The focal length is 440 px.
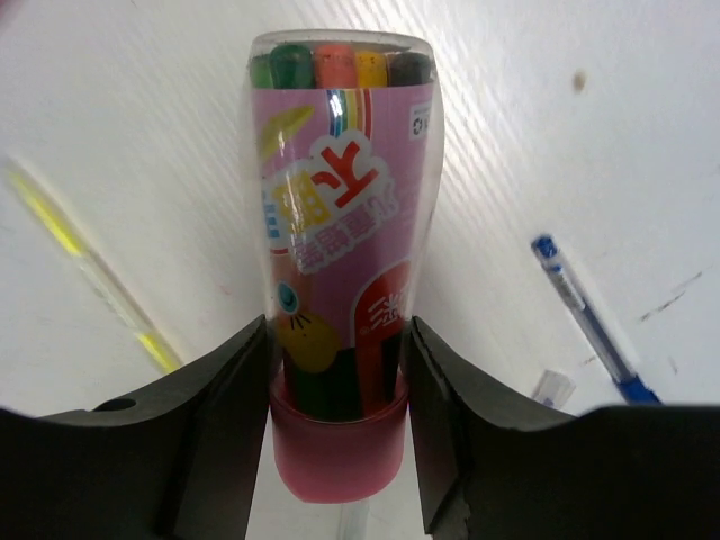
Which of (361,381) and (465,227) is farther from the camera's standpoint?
(465,227)

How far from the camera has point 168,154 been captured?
197 millimetres

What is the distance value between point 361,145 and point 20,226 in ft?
0.676

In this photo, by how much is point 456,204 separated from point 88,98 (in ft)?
0.553

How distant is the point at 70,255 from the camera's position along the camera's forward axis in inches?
8.42

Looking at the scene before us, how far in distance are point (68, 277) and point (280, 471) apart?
0.159 meters

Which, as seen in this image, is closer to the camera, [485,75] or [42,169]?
[485,75]

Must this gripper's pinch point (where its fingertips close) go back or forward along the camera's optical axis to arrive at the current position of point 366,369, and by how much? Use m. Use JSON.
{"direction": "back", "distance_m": 0.038}

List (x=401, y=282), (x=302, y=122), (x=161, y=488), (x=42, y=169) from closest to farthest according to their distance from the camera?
1. (x=161, y=488)
2. (x=302, y=122)
3. (x=401, y=282)
4. (x=42, y=169)

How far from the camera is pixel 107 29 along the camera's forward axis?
7.19 inches

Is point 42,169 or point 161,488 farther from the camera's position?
point 42,169

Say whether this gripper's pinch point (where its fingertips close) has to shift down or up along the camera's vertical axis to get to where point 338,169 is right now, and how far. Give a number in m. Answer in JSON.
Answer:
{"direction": "up", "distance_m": 0.038}

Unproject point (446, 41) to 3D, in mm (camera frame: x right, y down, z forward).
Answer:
(35, -95, 177)

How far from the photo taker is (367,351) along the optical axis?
0.361 feet

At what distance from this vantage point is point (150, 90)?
189mm

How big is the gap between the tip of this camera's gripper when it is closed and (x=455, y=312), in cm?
8.1

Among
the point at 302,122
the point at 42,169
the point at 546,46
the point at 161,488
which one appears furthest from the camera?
the point at 42,169

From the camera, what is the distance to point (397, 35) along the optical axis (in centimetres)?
17.6

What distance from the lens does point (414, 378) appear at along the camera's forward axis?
0.120m

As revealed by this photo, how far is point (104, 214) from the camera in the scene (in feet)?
0.678

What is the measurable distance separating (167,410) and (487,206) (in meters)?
0.162

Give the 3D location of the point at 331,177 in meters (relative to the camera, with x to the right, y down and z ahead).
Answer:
(-0.006, -0.020, 0.089)

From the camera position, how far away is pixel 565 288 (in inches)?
8.00

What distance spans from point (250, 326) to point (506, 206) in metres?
0.126

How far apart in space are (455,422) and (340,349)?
41 millimetres

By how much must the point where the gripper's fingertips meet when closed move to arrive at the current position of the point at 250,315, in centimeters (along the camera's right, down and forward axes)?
(-4.8, 0.3, 6.9)

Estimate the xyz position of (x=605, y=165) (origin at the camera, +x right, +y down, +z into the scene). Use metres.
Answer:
(0.105, -0.048, 0.188)
